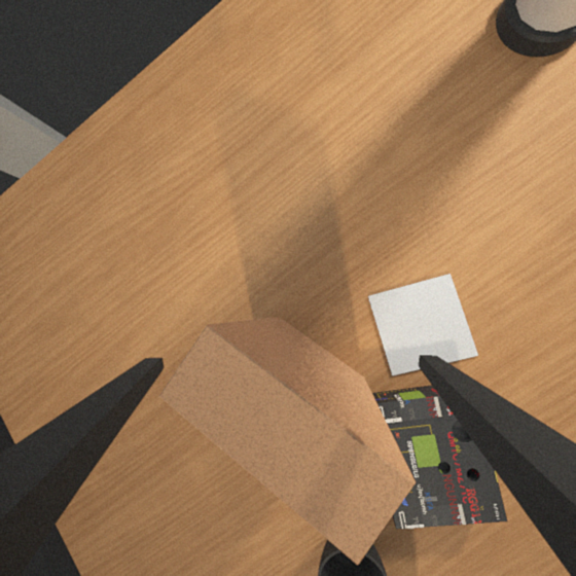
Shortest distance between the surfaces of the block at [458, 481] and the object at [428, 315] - 16 mm
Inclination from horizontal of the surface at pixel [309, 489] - 0 deg
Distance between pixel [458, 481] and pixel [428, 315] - 152 mm
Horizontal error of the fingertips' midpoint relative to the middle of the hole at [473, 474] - 188 mm
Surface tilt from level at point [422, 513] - 0 deg
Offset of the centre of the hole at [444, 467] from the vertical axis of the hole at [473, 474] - 24 mm
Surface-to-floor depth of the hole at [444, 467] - 6 mm
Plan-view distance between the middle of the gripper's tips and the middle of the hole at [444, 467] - 168 mm
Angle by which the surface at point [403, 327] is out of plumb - 90 deg
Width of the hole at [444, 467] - 11 mm
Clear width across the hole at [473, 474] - 11 mm
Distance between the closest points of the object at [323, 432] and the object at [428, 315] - 29 mm
